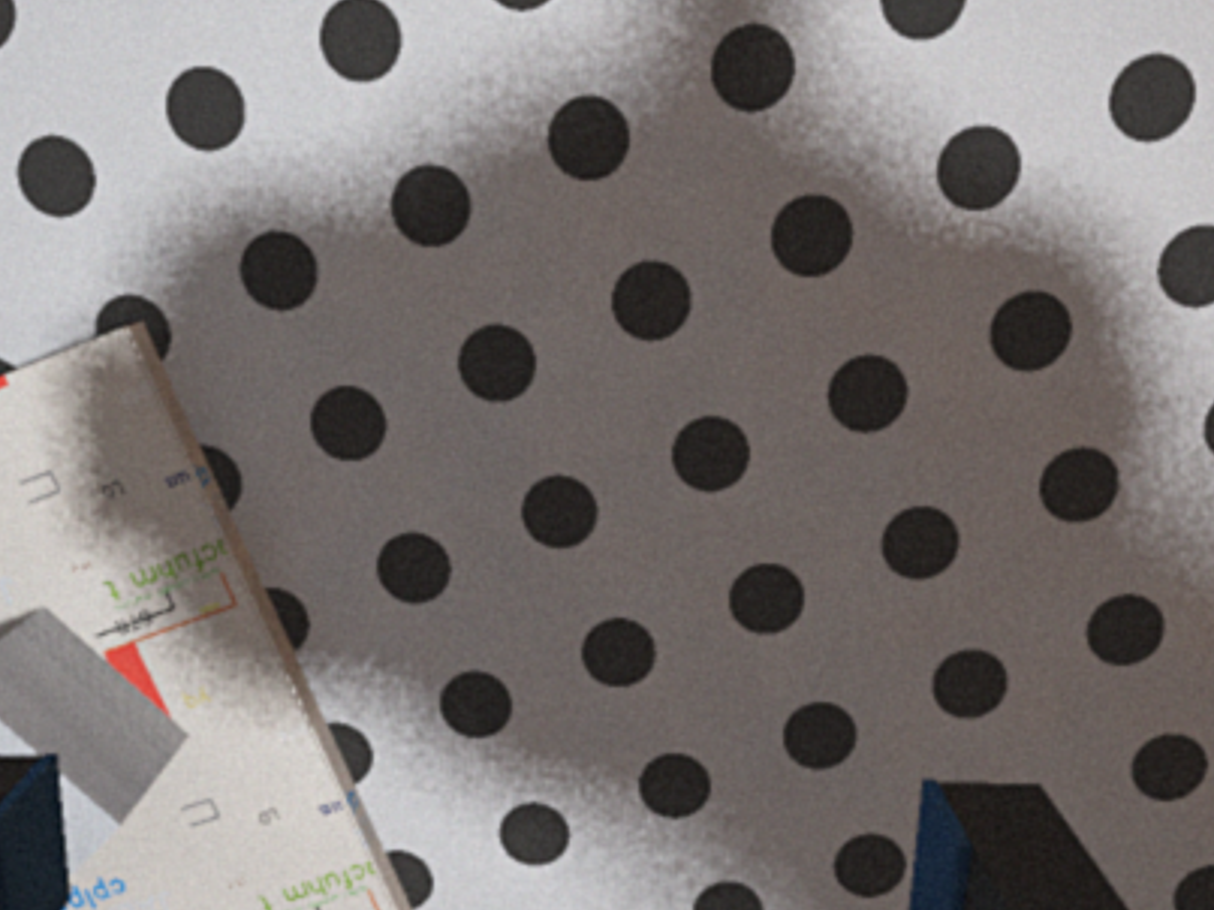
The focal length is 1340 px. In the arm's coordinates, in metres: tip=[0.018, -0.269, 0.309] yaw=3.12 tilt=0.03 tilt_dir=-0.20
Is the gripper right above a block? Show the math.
Block: at (34, 715)
Going straight down, the gripper lands at: (572, 428)
Error right in the picture ≈ -0.140 m
Error up in the picture ≈ -0.069 m
Picture right, in the arm's axes = (cos(yaw), sin(yaw)) = (cos(3.12), sin(3.12)) = (-1.000, 0.022)
Picture up, in the arm's axes = (-sin(yaw), cos(yaw)) = (-0.022, -1.000)
Move = error right * picture right + error up * picture up = -0.140 * (-1.000, 0.022) + (-0.069) * (-0.022, -1.000) = (0.142, 0.066) m
New position = tip + move = (0.018, -0.269) + (0.142, 0.066) = (0.160, -0.203) m
Distance to move = sqrt(0.142^2 + 0.066^2) = 0.157 m
Lined up (within 0.02 m)? 0.157 >= 0.02, so no
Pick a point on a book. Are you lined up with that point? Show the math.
Book: at (158, 598)
Going straight down, the gripper lands at: (572, 428)
Error right in the picture ≈ -0.121 m
Error up in the picture ≈ -0.051 m
Picture right, in the arm's axes = (cos(yaw), sin(yaw)) = (cos(3.12), sin(3.12)) = (-1.000, 0.022)
Picture up, in the arm's axes = (-sin(yaw), cos(yaw)) = (-0.022, -1.000)
Move = error right * picture right + error up * picture up = -0.121 * (-1.000, 0.022) + (-0.051) * (-0.022, -1.000) = (0.122, 0.048) m
New position = tip + move = (0.018, -0.269) + (0.122, 0.048) = (0.140, -0.221) m
Distance to move = sqrt(0.122^2 + 0.048^2) = 0.131 m
Lined up (within 0.02 m)? 0.131 >= 0.02, so no
